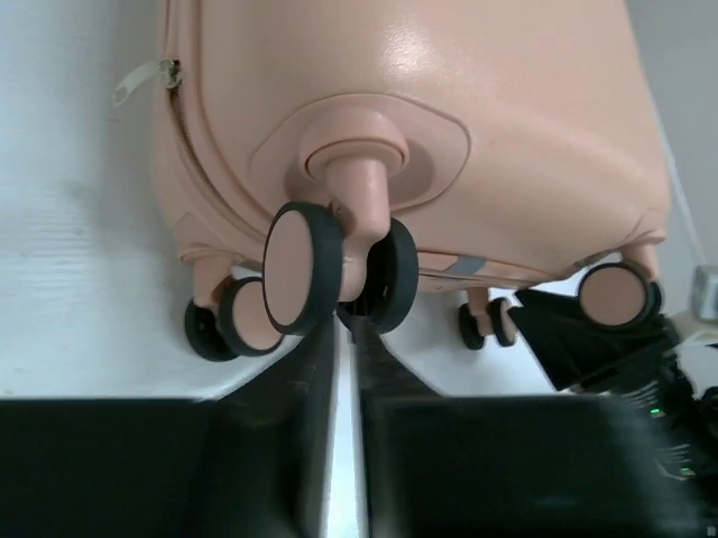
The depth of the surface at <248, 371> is 32.9 cm.
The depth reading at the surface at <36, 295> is 25.5 cm.
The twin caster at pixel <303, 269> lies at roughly 16.0 cm from the camera.
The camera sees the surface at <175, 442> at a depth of 3.4 cm.
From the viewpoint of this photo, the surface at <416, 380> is 8.7 cm away.
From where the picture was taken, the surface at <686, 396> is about 34.8 cm away.
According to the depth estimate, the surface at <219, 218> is 22.4 cm from the camera.
